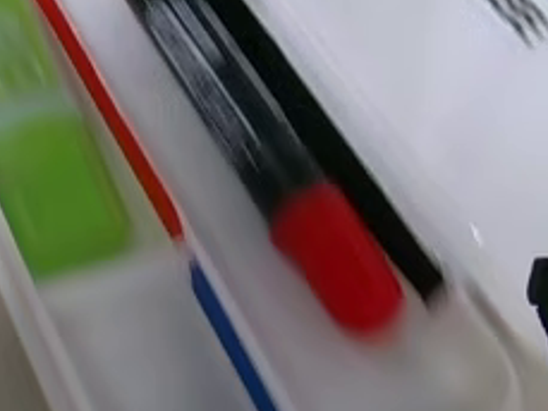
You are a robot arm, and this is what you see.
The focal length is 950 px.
To drag a cursor across this photo from the red cap at (314,228) to the green marker at (44,163), which way would you move the mouse, left or right? Left
To crop the red cap at (314,228) out of the photo while keeping the green marker at (44,163), which edge should you trim from: top or bottom? Bottom
If you cropped rows off the top of the photo one at a time, which of the red cap at (314,228) or the green marker at (44,163) would disappear first? The green marker
Put a dot at the midpoint of the green marker at (44,163) and the red cap at (314,228): is the red cap at (314,228) to the dot's right or left? Right
